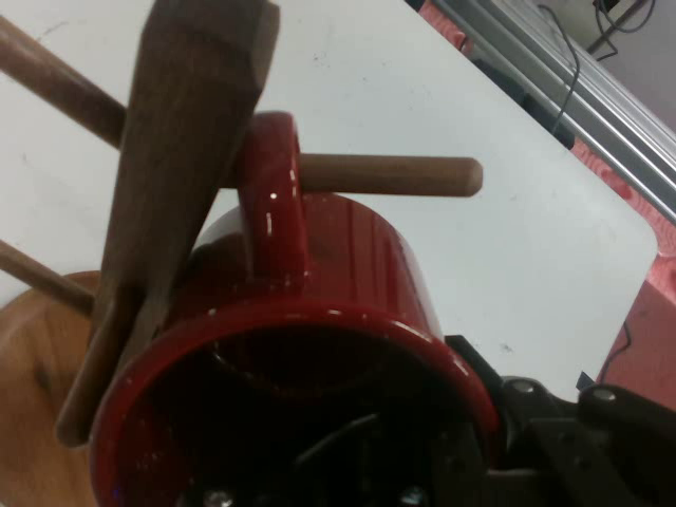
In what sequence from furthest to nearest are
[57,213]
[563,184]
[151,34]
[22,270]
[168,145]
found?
[563,184] > [57,213] > [22,270] > [168,145] > [151,34]

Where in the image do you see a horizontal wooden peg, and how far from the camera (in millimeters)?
[408, 175], 149 millimeters

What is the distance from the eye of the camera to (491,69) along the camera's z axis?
0.881 meters

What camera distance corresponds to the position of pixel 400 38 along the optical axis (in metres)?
0.618

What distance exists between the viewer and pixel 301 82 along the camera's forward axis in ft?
1.802

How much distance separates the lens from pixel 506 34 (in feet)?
2.605

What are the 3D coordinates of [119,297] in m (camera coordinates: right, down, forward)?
(-0.069, 0.014, 0.201)

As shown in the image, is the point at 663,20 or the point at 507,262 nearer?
the point at 507,262

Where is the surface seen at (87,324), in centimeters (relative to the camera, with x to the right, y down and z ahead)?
(-14.9, 4.3, 38.2)

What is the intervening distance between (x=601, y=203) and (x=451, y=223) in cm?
18.0

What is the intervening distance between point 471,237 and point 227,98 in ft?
1.469

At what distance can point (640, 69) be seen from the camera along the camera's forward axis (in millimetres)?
932

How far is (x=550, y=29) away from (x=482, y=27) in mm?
83

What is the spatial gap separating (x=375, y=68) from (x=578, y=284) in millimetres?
268

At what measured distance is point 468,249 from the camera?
540mm

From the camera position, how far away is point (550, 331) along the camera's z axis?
53.6 centimetres

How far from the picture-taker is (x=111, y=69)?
48.1 cm

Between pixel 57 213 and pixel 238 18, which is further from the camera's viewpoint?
pixel 57 213
